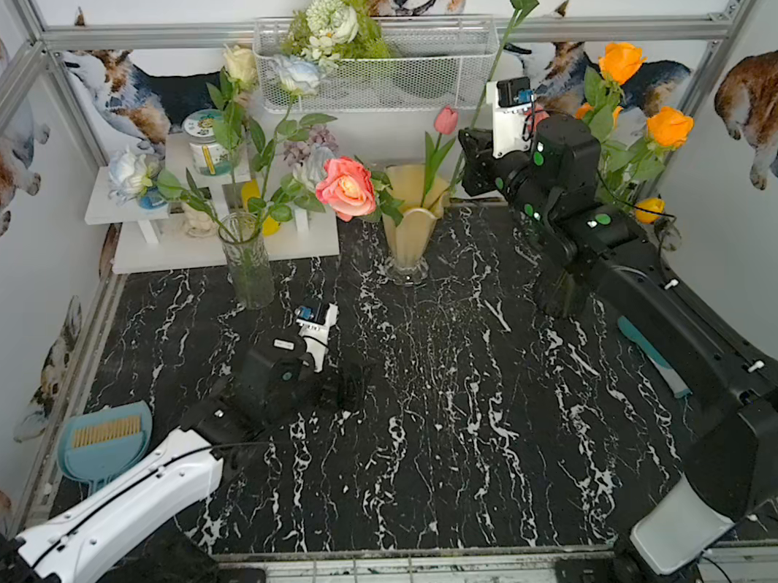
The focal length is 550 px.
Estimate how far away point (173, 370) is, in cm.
98.7
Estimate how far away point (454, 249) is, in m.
1.167
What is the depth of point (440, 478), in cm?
86.2
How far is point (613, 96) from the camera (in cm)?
85.4
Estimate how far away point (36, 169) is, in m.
0.935
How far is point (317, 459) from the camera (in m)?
0.879
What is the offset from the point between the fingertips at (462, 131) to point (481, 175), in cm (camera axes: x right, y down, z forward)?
1.1, 7.3, -7.3
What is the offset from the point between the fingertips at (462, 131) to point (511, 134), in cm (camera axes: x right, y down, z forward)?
4.3, 2.5, -9.7
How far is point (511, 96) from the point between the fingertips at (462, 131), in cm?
13.7
